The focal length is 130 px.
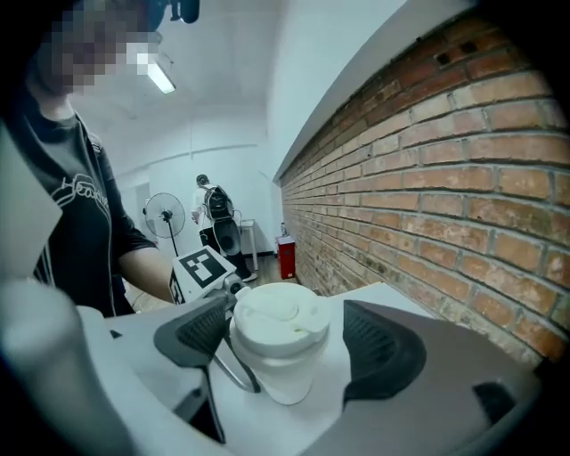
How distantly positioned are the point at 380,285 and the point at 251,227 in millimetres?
1713

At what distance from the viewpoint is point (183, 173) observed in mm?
1939

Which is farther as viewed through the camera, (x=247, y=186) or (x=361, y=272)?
(x=247, y=186)

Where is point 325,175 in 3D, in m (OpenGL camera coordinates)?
(0.242, 0.329, -0.742)

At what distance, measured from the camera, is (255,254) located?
2.030 meters

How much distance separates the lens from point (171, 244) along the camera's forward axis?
2.052 metres

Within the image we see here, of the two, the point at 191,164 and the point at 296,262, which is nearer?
the point at 296,262

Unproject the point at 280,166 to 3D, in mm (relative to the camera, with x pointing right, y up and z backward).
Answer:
(-49, 700, -1371)

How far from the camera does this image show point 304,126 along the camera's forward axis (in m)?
0.591

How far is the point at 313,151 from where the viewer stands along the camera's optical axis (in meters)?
0.838

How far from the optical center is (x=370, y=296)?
340 mm

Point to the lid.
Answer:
(280,320)

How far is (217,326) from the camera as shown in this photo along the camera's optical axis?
0.068 m

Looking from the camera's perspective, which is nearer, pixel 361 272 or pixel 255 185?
pixel 361 272

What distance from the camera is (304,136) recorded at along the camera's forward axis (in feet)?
2.347

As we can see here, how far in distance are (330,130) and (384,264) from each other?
674mm

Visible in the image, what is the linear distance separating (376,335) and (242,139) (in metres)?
2.692

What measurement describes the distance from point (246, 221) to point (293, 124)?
64.81 inches
